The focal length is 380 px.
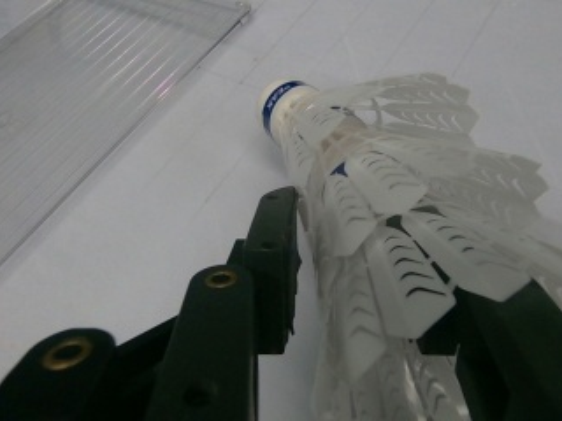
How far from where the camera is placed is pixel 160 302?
13.9cm

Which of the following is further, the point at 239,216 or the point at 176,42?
the point at 176,42

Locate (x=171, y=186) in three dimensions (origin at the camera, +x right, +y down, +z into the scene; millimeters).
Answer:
(-46, -10, 165)

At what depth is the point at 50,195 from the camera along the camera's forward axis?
17.9 cm

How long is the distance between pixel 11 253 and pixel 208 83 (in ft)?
0.376

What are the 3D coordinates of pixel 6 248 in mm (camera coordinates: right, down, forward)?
(-115, 16, 170)

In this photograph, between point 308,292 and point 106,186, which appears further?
point 106,186

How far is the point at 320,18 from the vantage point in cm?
20.1

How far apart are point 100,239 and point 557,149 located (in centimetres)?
17.9

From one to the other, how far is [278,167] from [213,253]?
0.043 m

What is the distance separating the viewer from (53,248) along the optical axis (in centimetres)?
16.4

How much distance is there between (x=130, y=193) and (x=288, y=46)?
0.106m

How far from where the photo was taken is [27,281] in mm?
158

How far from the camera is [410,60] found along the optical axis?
0.170m

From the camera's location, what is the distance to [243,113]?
17.8cm

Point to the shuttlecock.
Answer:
[380,200]

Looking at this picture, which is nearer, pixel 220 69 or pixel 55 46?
pixel 220 69

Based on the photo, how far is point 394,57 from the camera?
0.174 metres
